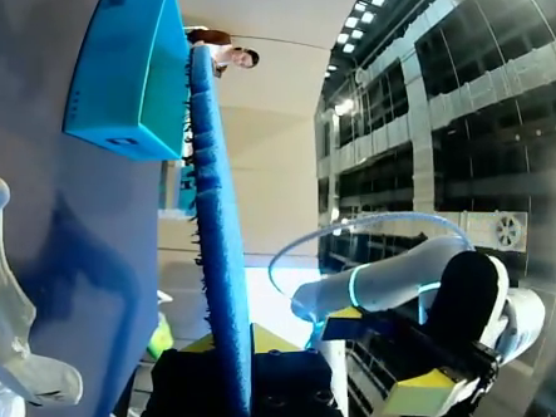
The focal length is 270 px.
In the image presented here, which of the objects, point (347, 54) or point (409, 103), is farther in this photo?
point (347, 54)

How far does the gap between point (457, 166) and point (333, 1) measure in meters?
3.138

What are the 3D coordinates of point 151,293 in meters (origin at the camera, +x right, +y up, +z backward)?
(-0.475, -0.321, -0.887)

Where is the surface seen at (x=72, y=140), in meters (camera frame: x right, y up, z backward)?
(-0.339, 0.122, -0.336)

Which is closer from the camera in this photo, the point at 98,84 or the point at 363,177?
the point at 98,84

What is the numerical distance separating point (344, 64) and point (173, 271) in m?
6.002

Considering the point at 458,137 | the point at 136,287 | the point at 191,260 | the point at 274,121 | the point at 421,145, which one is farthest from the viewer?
the point at 421,145

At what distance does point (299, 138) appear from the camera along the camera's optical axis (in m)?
2.717

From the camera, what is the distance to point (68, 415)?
24.3cm

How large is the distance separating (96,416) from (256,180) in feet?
7.577

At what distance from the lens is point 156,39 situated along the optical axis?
0.510 meters

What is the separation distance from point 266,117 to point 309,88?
54.7 cm

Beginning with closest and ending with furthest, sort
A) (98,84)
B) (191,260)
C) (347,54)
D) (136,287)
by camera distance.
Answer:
(98,84) < (136,287) < (191,260) < (347,54)

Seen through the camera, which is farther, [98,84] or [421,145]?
[421,145]

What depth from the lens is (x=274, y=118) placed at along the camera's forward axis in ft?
8.833

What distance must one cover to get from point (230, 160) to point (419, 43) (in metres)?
4.205

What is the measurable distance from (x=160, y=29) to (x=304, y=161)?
2.272 m

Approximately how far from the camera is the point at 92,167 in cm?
42.3

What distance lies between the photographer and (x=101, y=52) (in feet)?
1.005

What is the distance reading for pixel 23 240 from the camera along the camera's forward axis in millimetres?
225

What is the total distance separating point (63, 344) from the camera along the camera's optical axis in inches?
11.53

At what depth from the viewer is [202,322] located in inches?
81.82

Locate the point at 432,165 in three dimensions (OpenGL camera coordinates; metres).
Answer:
(2.658, 0.758, -3.958)
